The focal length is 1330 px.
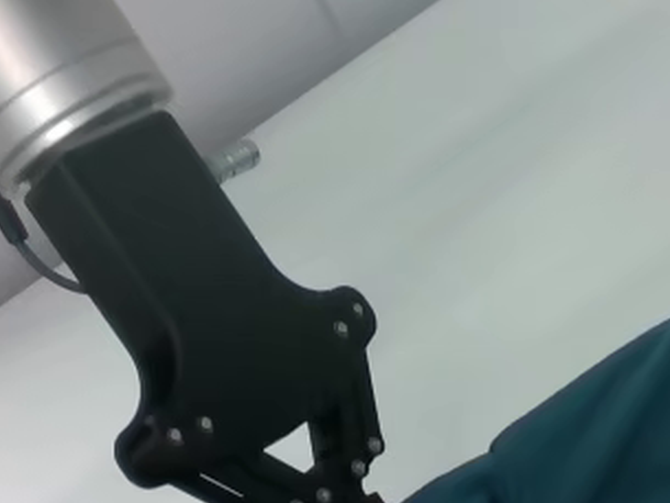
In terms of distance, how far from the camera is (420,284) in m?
0.571

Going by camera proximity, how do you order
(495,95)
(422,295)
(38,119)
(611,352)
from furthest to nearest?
(495,95) > (422,295) > (611,352) > (38,119)

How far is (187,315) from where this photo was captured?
33.3 centimetres

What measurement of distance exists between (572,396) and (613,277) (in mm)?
99

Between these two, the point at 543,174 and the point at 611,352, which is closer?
the point at 611,352

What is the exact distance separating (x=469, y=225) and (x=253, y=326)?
0.262 m

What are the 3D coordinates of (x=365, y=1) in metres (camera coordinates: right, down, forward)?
(0.020, -0.157, 0.854)

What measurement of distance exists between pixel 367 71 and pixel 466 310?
0.286 meters

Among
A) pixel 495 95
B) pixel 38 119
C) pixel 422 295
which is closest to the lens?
pixel 38 119

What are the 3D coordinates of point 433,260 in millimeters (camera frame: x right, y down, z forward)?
(43, 4, 580)

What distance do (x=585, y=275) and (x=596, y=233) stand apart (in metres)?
0.026

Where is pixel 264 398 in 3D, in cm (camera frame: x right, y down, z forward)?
(-1.8, 3.8, 34.1)

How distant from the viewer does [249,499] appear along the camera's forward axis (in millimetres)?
358

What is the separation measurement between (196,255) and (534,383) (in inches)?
7.11

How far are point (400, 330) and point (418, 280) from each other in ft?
0.108

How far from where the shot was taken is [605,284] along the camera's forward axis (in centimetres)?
50.1

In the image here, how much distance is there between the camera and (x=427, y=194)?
63.1cm

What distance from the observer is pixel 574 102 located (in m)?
0.628

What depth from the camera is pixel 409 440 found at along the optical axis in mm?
487

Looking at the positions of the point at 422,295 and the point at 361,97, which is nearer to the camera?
the point at 422,295

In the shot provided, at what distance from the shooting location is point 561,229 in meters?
0.546

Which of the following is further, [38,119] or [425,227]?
[425,227]

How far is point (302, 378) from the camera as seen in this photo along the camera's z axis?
34.5 cm
